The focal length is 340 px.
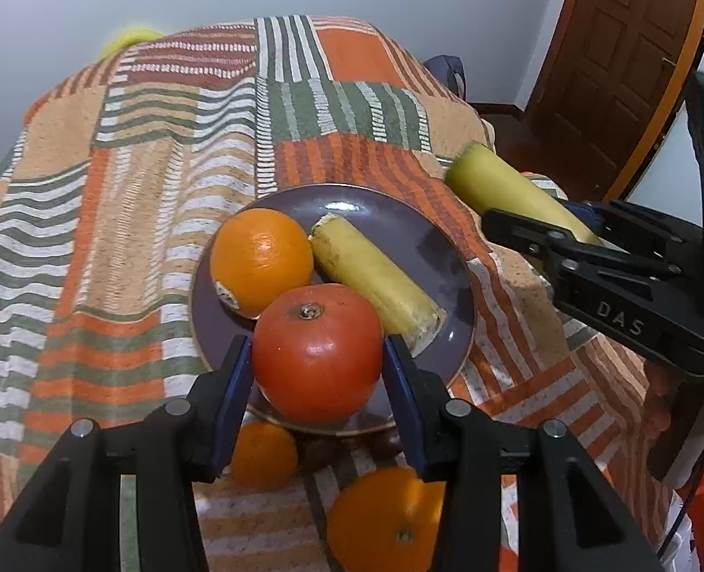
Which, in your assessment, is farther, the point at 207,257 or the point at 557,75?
the point at 557,75

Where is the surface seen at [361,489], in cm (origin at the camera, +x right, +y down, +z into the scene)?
(0.6, 9.5, 13.7)

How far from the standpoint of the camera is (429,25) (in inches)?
44.37

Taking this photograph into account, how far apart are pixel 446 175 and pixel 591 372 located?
20.1 cm

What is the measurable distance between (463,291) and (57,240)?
0.341m

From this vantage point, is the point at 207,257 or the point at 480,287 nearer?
the point at 207,257

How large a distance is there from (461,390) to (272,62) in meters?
0.434

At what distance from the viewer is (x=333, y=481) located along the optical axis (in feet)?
0.532

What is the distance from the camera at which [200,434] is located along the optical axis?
7.0 centimetres

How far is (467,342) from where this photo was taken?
20.6 cm

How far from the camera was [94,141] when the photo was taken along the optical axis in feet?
0.821

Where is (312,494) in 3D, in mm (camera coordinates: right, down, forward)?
(-18, 113, 156)

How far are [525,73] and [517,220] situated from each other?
216.4 centimetres

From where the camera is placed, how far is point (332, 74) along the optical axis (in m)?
0.383

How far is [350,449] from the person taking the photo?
17.4 centimetres

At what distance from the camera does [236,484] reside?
152 millimetres

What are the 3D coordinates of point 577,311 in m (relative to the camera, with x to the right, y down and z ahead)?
(0.084, 0.011, 0.105)

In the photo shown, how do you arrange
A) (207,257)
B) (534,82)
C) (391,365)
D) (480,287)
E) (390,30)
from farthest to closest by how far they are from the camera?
(534,82), (390,30), (480,287), (207,257), (391,365)

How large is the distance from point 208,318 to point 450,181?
16.8 centimetres

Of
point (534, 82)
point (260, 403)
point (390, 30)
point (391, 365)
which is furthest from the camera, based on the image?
point (534, 82)

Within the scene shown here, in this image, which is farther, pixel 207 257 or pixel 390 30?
pixel 390 30

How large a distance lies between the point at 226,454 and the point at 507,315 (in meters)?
0.222

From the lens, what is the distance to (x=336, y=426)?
17.1 cm
